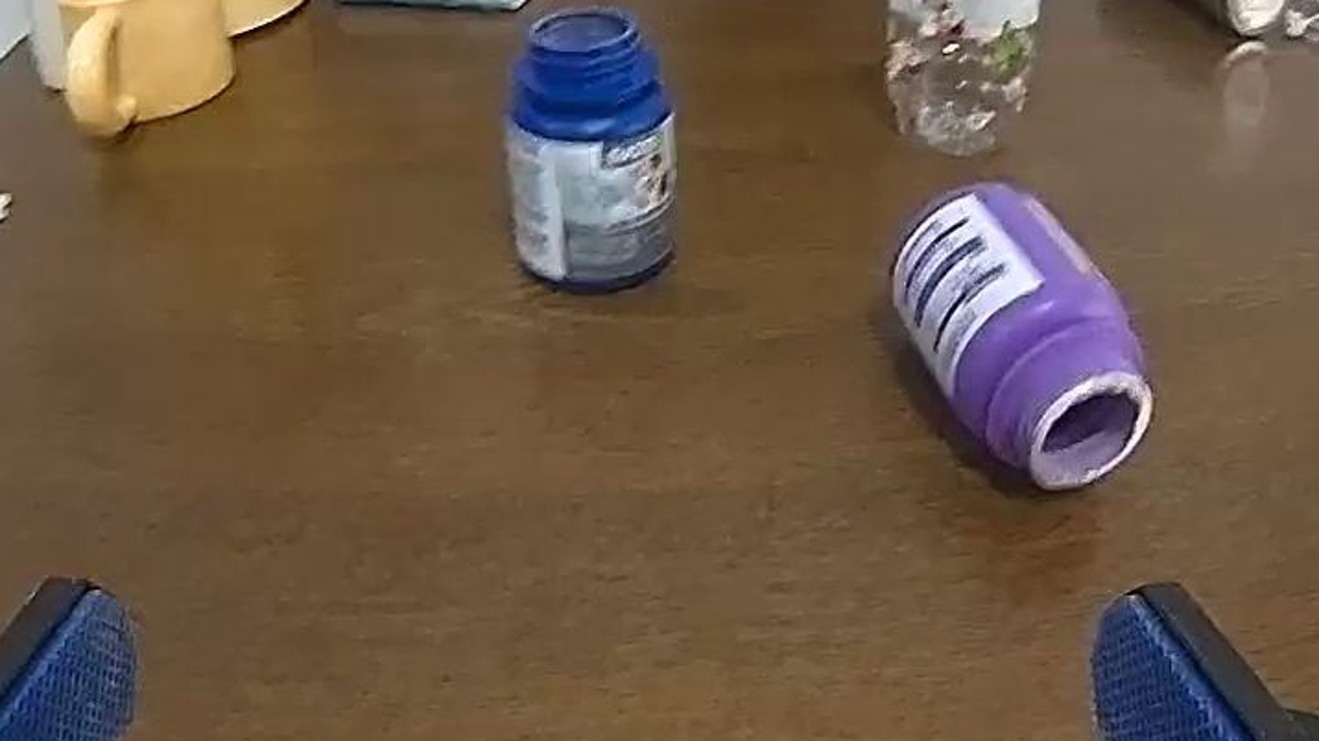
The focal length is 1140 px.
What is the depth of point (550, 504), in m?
0.34
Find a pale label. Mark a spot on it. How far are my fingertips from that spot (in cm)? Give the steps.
Where the fingertips would meet: pixel (610, 562), depth ≈ 13.1 cm
Pale label: pixel (593, 176), depth ≈ 40.5 cm
Forward = object depth - fingertip depth = 40.5 - 13.1 = 27.4 cm
Right of the fingertips ≈ -0.7 cm
Down from the fingertips ≈ -6.7 cm
Straight-line distance = √(forward² + right² + down²) = √(27.4² + (-0.7)² + (-6.7)²) = 28.2 cm
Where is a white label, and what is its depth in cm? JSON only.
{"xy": [969, 275], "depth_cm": 33.9}
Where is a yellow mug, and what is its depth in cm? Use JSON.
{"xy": [141, 37], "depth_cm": 56.3}
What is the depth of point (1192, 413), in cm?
35.8
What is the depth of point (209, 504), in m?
0.35
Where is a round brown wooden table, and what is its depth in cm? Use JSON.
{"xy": [436, 563], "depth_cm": 32.5}
